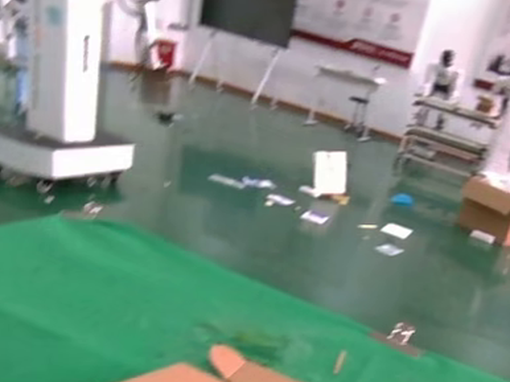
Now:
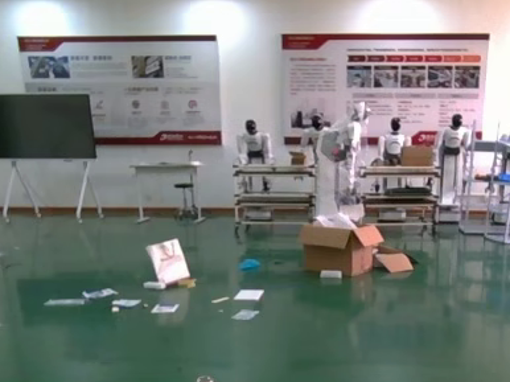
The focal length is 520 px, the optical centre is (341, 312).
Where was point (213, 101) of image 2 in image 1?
[416, 20]
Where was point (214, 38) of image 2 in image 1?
out of view
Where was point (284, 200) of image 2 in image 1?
[454, 144]
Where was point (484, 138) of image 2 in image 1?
out of view
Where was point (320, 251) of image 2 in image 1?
[479, 210]
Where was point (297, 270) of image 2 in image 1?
[445, 220]
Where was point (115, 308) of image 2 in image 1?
[269, 202]
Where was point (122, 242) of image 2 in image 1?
[284, 138]
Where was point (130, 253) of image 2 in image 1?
[289, 151]
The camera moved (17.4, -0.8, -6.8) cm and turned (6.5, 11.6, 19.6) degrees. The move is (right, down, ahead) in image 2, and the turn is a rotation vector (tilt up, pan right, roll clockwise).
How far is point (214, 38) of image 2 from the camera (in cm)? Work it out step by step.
Match in image 1: out of view, so can't triangulate
Depth by eye: about 671.8 cm
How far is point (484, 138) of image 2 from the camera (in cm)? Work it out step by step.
Match in image 1: out of view, so can't triangulate
Depth by eye: about 703.4 cm
